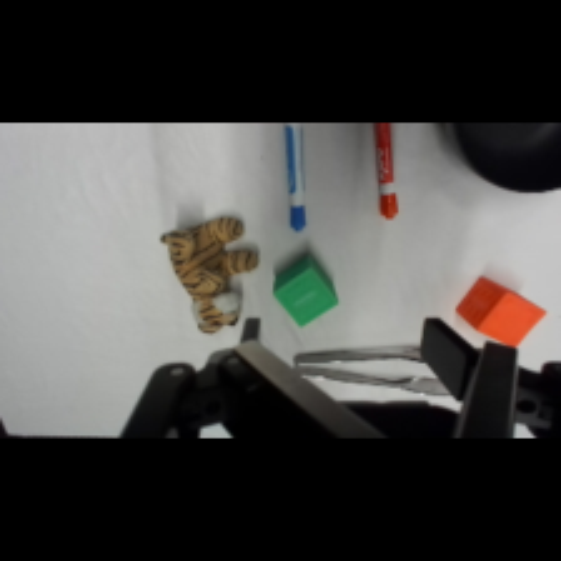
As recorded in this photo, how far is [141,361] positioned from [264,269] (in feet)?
0.768

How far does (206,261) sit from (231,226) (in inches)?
1.93

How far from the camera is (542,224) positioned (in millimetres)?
352

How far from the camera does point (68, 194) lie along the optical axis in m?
0.359

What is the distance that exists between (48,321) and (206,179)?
0.306m

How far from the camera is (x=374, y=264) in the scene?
1.237ft

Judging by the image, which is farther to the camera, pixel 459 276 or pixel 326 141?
pixel 459 276

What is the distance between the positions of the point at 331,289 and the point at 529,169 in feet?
0.779

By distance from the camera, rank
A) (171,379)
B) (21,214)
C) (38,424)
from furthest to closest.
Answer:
(38,424)
(21,214)
(171,379)

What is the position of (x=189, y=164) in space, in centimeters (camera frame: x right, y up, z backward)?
(-10.5, 13.7, -34.3)

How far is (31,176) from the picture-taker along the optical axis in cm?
35.4

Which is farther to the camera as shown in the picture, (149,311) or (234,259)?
(149,311)

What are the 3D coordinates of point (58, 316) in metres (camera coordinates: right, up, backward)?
(-0.309, -0.045, -0.421)

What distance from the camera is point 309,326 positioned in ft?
1.354

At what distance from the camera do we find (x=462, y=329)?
405mm

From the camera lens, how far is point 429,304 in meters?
0.394

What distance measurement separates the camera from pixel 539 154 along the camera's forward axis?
31.7 centimetres
